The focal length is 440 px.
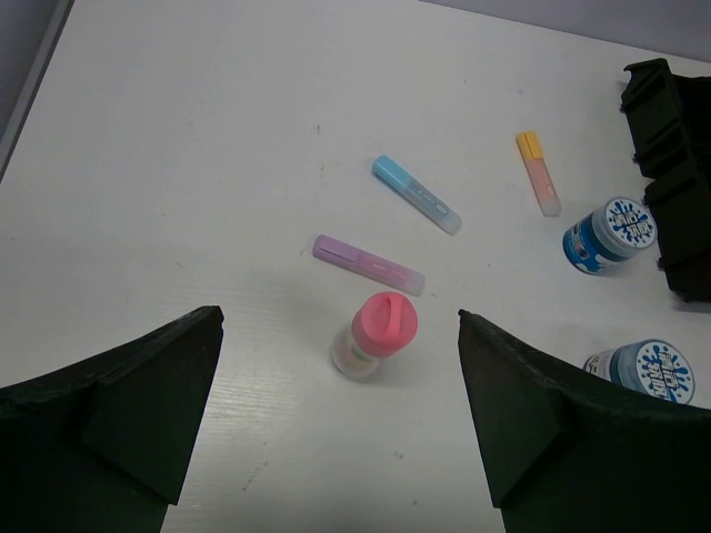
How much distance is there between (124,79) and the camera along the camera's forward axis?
47.8 cm

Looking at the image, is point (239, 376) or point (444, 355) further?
point (444, 355)

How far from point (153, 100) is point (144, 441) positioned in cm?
47.3

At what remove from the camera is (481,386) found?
0.396ft

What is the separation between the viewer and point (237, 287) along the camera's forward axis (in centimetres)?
41.6

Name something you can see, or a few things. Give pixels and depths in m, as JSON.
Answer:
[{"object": "upright pink bottle", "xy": [376, 333], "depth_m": 0.294}]

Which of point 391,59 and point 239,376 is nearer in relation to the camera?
point 239,376

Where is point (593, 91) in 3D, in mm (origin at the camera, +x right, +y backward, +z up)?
(347, -629, 261)

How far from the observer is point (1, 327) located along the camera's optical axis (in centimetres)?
36.3

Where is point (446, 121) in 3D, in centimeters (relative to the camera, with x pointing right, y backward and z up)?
(11.4, -54.8, 18.8)

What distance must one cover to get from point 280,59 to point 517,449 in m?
0.545

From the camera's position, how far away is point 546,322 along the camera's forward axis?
0.468 metres

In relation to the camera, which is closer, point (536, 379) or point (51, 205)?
point (536, 379)

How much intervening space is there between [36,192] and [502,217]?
486mm

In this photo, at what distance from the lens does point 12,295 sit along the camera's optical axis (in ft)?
1.226

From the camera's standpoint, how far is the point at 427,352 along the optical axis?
42.9cm

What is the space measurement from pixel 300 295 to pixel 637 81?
55.1cm

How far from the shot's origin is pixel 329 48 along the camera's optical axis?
556mm
